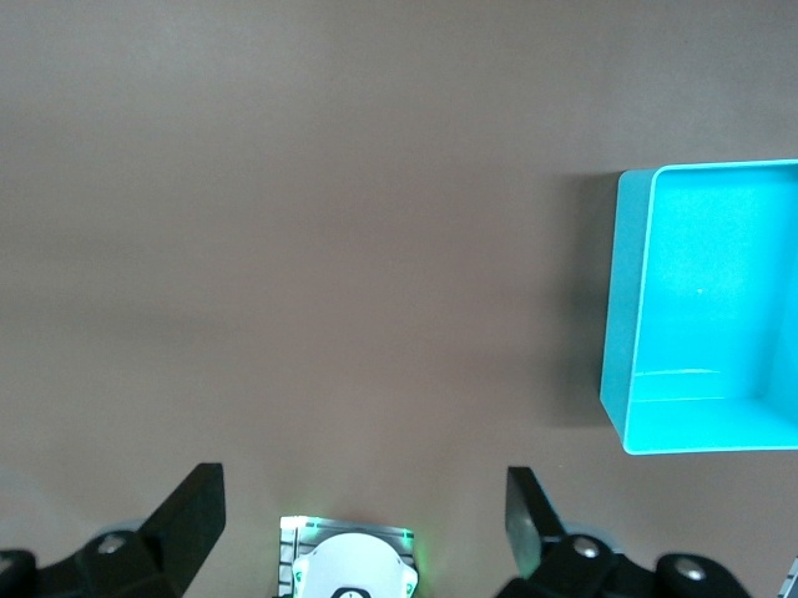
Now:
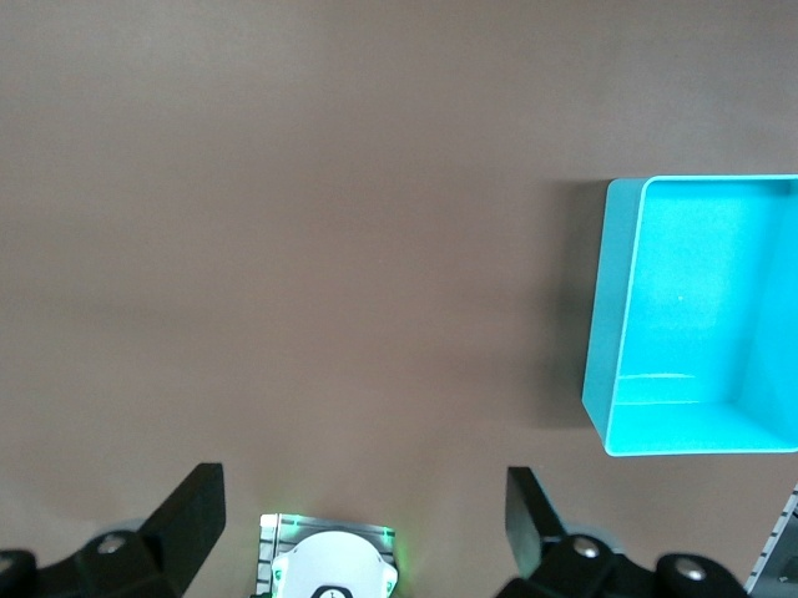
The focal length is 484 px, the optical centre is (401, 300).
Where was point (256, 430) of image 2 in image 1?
[272, 433]
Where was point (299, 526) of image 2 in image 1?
[319, 528]
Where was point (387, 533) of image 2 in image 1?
[406, 535]
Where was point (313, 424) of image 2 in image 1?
[329, 426]
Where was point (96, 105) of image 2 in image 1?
[109, 119]
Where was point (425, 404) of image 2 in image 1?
[440, 404]
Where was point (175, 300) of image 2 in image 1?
[190, 307]
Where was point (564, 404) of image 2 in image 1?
[581, 402]
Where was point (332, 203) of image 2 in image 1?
[339, 206]
